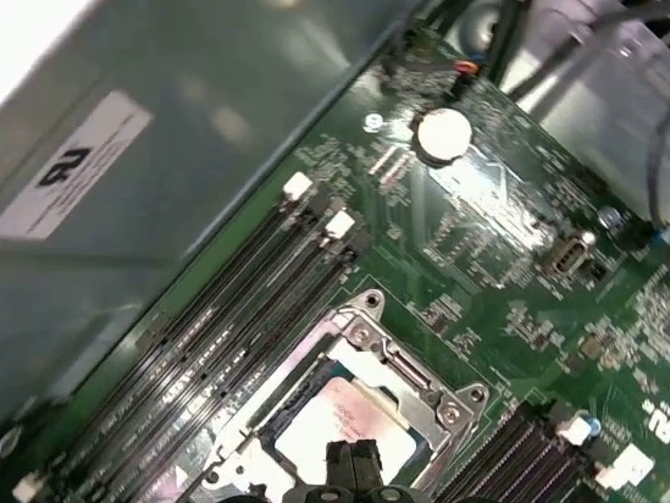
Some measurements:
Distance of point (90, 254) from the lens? 4 in.
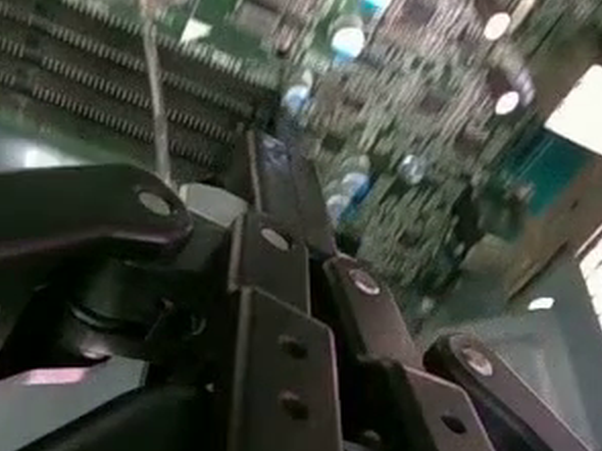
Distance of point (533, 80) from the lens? 8 in.
